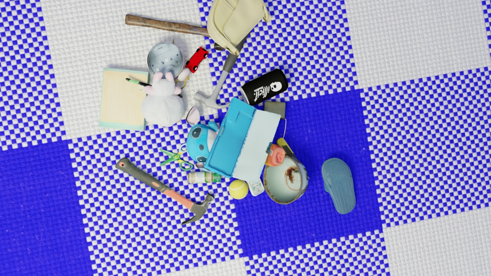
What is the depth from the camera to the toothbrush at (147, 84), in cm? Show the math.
Edge pixels: (125, 78), (182, 96)
True size parallel to the image plane ≈ 19.3 cm
Size in the image = √((182 − 125)² + (96 − 78)²) = 60 px
Focal length ≈ 350 px
Distance from the camera = focal length × true size ÷ size in the image = 350 × 19.3 ÷ 60 = 112.6 cm
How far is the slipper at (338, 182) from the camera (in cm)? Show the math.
Edge pixels: (332, 157), (344, 214)
True size parallel to the image plane ≈ 19.8 cm
Size in the image = √((344 − 332)² + (214 − 157)²) = 58 px
Distance from the camera = focal length × true size ÷ size in the image = 350 × 19.8 ÷ 58 = 119.5 cm
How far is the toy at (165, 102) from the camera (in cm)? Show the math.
Edge pixels: (160, 71), (160, 126)
True size parallel to the image plane ≈ 17.2 cm
Size in the image = 126 − 71 = 55 px
Distance from the camera = focal length × true size ÷ size in the image = 350 × 17.2 ÷ 55 = 109.5 cm
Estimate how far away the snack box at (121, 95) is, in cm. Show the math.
Edge pixels: (126, 69), (121, 129)
True size parallel to the image plane ≈ 19.5 cm
Size in the image = √((126 − 121)² + (129 − 69)²) = 60 px
Distance from the camera = focal length × true size ÷ size in the image = 350 × 19.5 ÷ 60 = 113.8 cm
